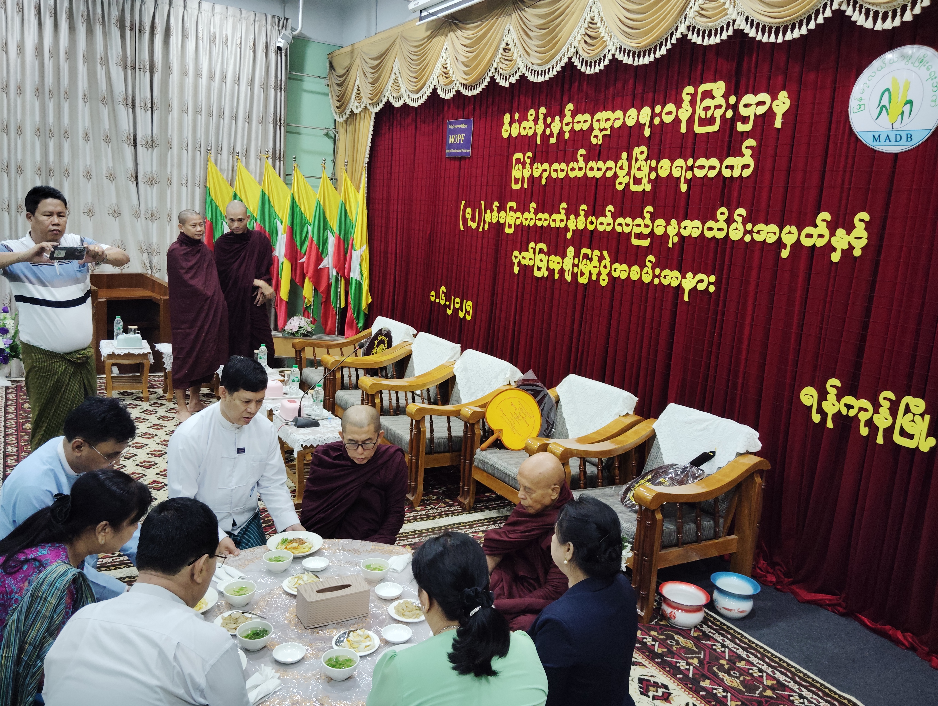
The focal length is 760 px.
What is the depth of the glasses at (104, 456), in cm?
249.0
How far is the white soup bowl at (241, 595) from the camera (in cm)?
267.9
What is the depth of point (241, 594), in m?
2.650
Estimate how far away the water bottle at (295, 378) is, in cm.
488.0
